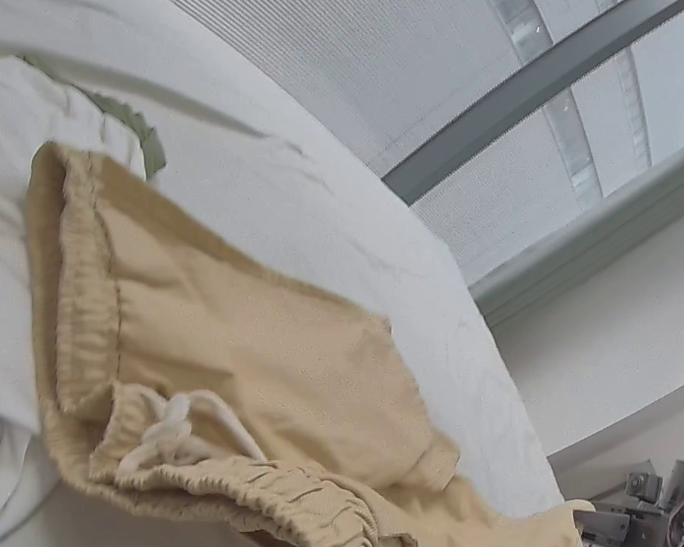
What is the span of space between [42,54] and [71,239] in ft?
1.006

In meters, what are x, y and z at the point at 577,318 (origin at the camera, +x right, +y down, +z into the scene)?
(1.262, 0.191, 1.880)

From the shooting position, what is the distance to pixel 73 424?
0.143m

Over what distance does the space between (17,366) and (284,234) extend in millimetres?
373

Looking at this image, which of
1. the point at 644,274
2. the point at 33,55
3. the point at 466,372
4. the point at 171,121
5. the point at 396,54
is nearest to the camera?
the point at 33,55

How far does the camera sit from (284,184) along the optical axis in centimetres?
59.2

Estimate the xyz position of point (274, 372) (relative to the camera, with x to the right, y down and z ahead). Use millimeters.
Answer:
(-49, 71, 271)

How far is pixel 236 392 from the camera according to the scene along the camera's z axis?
0.200m

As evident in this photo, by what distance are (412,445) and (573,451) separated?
2060mm

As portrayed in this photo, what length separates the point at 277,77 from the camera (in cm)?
120.4

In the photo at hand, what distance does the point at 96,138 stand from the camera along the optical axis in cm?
25.1

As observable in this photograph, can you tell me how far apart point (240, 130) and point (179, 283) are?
1.482 feet

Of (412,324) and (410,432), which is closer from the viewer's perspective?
(410,432)

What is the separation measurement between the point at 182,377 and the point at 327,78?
1280 millimetres

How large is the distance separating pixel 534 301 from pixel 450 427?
1684mm

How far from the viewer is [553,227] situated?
5.944 ft

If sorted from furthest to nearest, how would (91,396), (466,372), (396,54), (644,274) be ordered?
(644,274) > (396,54) > (466,372) > (91,396)

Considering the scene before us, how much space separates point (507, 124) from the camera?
136.4cm

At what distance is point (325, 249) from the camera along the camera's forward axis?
22.17 inches

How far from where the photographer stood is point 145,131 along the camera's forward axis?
0.324 m

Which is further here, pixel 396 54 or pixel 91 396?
pixel 396 54

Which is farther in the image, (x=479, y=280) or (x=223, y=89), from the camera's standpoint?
(x=479, y=280)

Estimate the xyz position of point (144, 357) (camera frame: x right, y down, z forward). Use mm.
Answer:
(-94, 37, 167)
